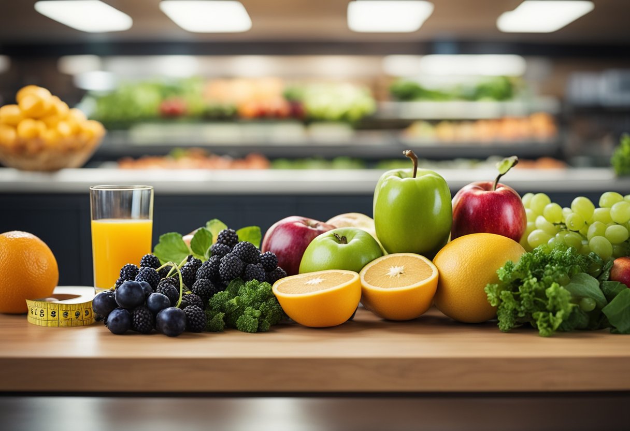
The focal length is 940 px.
the depth at the halved orange @ (x=319, y=297)? In mm, please.
=> About 884mm
Determine the distance from the green apple @ (x=413, y=210) to the broccoli floret @ (x=245, y=306). In mm, please.
=> About 200mm
Would the broccoli floret @ (x=245, y=306) be more than 1400mm from the camera in this shot? (yes/no)
=> No
How far away from the viewer does the orange fruit in background @ (x=471, y=274) sit? In mm, please.
=> About 909mm
Give me the range from the camera to the red apple @ (x=489, y=208). In mm, please.
=> About 983mm
Along the viewing direction, how far away is the glass of orange juice @ (x=119, y=228)? In mm, please.
=> About 1009mm
